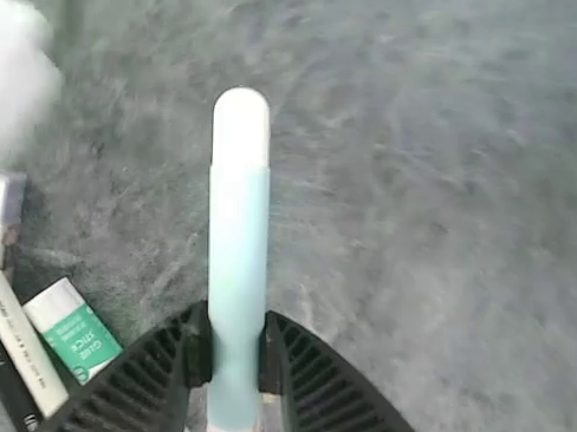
From the camera's viewpoint, the farther of the pale blue pen at column 239, row 215 and the spot at column 464, row 95 is the spot at column 464, row 95.
The spot at column 142, row 390 and the spot at column 258, row 146 are 6 centimeters apart.
The depth of the spot at column 258, row 146 is 13 centimeters.
Looking through the camera, the spot at column 251, row 110 is about 13 centimeters away.
Relative to the camera, the spot at column 408, row 167 sits at a depth of 21 centimeters.
